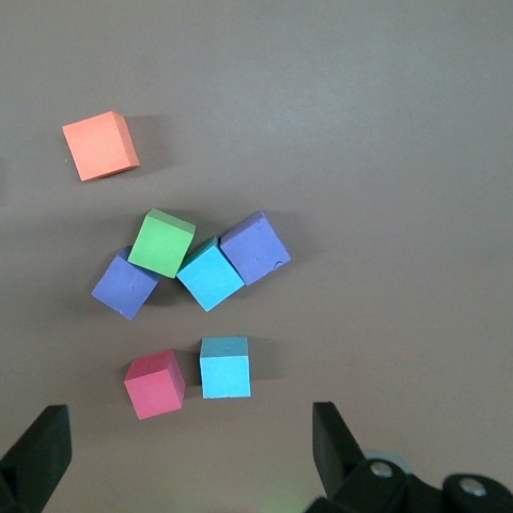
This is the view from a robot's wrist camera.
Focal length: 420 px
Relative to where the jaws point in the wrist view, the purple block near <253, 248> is 3.4 cm up.
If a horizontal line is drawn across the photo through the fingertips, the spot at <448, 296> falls above it.
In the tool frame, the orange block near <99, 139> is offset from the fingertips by 11.7 cm to the left, 15.6 cm up and 31.1 cm forward.
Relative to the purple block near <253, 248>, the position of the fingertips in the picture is lower.
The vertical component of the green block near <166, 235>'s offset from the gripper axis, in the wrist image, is 4.9 cm up.
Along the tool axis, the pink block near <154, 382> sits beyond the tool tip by 35.2 cm.
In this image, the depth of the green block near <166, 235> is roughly 48.1 cm.
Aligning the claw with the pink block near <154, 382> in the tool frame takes 6.9 cm to the left and 14.0 cm down.
